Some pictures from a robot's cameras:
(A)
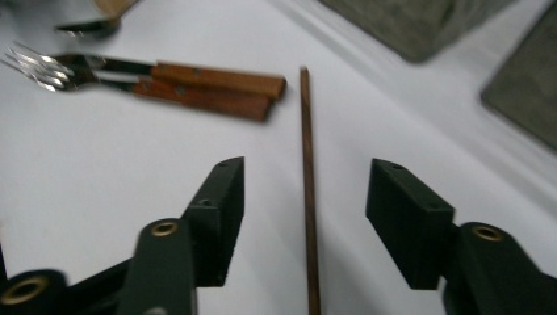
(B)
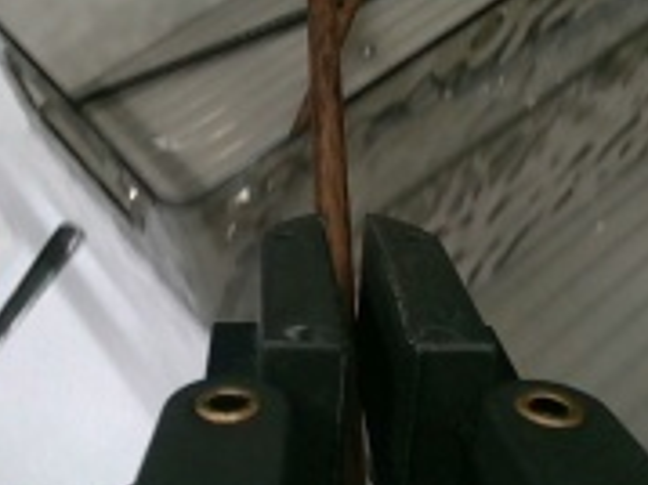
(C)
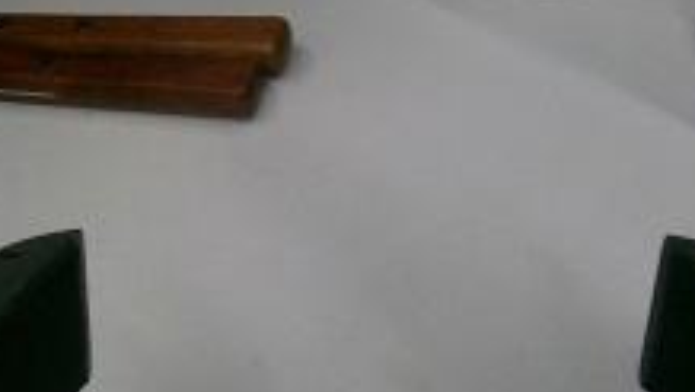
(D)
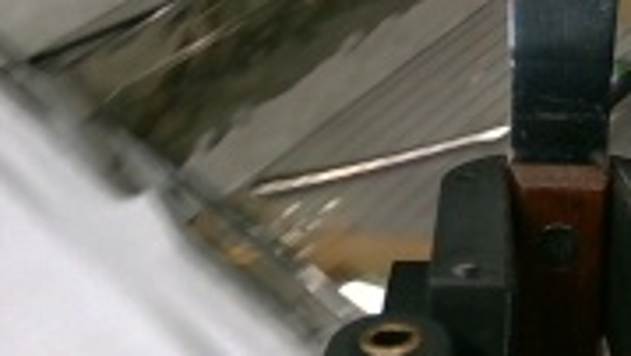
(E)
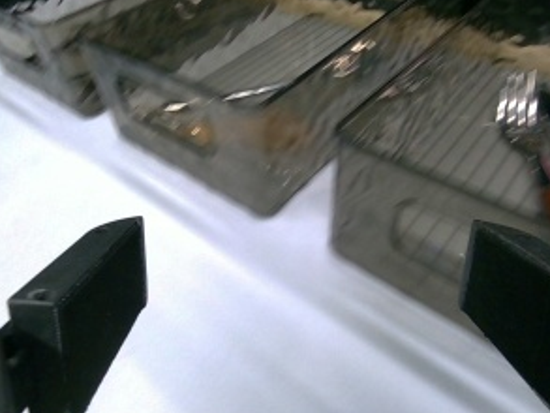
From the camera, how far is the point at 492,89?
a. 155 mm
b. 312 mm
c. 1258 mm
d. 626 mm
b.
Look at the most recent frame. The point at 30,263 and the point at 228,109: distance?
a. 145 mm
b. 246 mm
a.
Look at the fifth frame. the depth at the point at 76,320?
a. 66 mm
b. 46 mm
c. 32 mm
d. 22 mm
a.
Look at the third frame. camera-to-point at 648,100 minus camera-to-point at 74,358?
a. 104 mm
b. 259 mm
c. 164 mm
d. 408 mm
a.
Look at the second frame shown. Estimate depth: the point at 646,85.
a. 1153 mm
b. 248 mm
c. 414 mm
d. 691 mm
b.
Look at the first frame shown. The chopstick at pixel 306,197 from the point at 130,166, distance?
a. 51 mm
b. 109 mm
b.
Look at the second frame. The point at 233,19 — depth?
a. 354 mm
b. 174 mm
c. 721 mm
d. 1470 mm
a.
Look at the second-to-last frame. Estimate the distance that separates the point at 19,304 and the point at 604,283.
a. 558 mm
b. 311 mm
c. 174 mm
b.
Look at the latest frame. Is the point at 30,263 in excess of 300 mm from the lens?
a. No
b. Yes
a.
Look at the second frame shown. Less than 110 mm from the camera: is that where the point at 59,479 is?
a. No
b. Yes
a.
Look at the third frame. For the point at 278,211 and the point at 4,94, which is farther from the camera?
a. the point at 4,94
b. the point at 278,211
a.
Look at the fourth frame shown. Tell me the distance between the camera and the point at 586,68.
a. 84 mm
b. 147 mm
a.
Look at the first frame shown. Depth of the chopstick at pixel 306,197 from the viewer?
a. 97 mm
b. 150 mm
b.
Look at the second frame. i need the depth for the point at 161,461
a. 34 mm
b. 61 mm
b.
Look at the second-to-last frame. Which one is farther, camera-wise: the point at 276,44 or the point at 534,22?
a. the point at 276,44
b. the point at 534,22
a.
